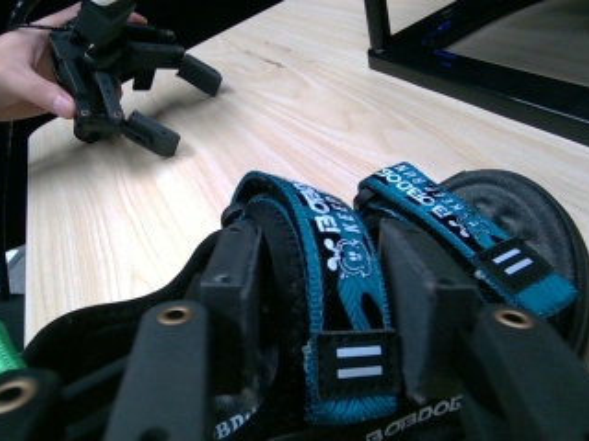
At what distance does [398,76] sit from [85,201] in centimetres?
26.7

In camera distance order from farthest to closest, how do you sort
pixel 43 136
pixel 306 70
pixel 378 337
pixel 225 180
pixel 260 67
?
1. pixel 43 136
2. pixel 260 67
3. pixel 306 70
4. pixel 225 180
5. pixel 378 337

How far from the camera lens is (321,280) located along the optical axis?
0.08 m

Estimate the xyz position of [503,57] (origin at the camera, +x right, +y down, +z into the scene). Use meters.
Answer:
(0.148, -0.115, 0.286)

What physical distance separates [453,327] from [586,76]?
9.96 inches

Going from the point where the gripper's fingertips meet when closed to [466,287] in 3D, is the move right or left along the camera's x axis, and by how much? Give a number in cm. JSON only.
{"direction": "right", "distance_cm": 2.4}

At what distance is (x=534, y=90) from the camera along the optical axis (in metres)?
0.23

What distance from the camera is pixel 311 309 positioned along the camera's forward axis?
0.08 meters

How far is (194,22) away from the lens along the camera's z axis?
1071mm

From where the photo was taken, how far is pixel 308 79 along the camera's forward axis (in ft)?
1.16

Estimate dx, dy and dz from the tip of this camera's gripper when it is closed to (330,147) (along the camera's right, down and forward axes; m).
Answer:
(0.019, -0.055, 0.156)

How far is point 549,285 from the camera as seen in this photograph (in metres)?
0.09

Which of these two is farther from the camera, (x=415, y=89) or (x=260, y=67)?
(x=260, y=67)

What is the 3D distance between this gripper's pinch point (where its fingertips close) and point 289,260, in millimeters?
25

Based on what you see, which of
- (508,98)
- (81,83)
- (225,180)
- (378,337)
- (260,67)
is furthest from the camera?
(260,67)

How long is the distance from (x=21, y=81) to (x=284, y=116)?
0.21m

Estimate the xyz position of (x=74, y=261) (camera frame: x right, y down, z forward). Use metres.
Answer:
(-0.149, 0.028, 0.264)

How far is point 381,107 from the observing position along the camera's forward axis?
286mm

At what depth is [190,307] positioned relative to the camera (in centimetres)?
6.7

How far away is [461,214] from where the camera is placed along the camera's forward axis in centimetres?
11.6

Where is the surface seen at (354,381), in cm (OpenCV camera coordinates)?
(1.1, 3.1, 7.8)

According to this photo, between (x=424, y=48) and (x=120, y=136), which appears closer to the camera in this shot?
(x=424, y=48)

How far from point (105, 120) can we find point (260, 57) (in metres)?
0.19

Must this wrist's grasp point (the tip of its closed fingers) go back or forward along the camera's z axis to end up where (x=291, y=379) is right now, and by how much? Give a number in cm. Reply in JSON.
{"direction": "back", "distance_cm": 3.1}

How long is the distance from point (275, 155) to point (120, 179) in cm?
14.0

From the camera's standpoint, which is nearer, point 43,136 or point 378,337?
point 378,337

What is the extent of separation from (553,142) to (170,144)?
256 mm
